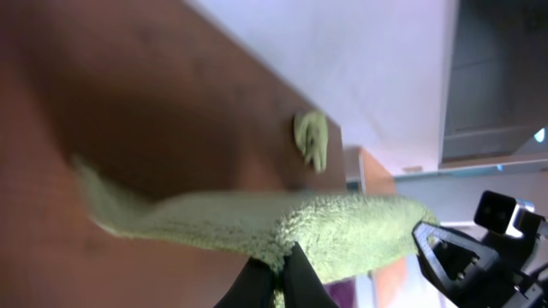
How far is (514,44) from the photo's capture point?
0.679m

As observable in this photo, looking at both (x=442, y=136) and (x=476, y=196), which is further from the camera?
(x=476, y=196)

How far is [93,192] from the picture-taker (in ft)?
0.861

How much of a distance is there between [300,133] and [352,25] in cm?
27.1

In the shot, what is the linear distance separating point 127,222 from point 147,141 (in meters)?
0.094

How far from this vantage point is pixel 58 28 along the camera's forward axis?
25.5 cm

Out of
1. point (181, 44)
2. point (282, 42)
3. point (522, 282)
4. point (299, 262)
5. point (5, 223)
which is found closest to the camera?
point (299, 262)

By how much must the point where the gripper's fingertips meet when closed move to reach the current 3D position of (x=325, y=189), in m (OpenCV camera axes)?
(0.153, 0.074, 0.758)

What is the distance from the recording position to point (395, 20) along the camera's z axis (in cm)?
52.5

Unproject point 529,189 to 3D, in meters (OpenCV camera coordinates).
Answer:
(2.387, 0.330, 2.592)

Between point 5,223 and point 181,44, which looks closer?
point 5,223

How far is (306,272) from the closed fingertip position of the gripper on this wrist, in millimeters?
29

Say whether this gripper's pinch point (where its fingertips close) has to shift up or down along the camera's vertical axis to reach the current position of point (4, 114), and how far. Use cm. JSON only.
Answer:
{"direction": "up", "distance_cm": 6.5}

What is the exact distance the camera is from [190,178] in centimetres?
37.4

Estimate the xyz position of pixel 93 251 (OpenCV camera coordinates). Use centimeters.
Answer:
(-16.9, 9.0, 25.5)

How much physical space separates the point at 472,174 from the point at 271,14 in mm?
3089

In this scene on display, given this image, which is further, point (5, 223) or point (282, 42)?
point (282, 42)

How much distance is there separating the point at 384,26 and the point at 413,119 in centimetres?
61.8

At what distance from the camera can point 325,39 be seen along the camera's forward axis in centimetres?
56.6

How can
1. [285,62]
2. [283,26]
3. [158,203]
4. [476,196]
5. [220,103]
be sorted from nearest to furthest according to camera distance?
[158,203] → [220,103] → [283,26] → [285,62] → [476,196]

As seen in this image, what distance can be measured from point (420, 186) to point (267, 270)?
3363 millimetres

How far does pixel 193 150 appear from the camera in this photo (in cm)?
38.6

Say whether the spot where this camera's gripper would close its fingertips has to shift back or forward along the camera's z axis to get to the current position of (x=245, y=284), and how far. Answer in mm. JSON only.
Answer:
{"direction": "back", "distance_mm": 32}

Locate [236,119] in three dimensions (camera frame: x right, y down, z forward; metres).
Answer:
(-0.069, -0.062, 0.490)

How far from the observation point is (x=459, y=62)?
746 mm

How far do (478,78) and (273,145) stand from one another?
695 millimetres

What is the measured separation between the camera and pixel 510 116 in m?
1.168
